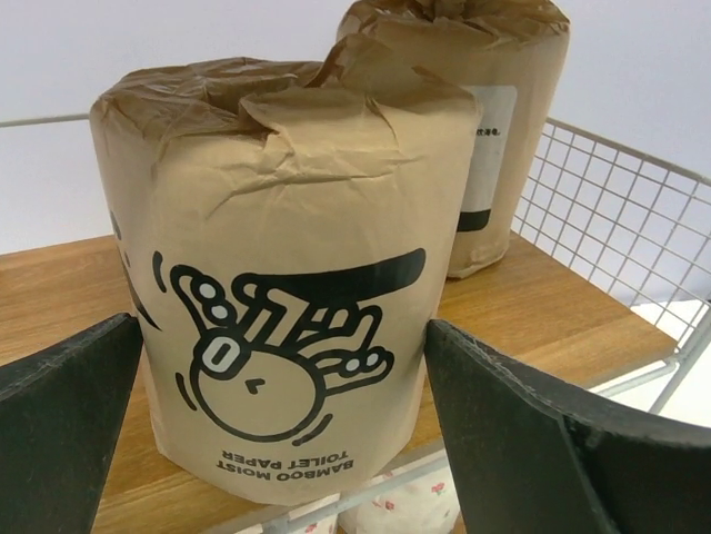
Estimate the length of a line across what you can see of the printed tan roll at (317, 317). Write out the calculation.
Actual size ≈ 11.8 cm
Endpoints: (276, 63), (345, 487)
Size in the image = √((345 − 276)² + (487 − 63)²) = 430 px
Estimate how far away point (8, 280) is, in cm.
24.6
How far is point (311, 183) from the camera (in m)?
0.087
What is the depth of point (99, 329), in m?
0.126
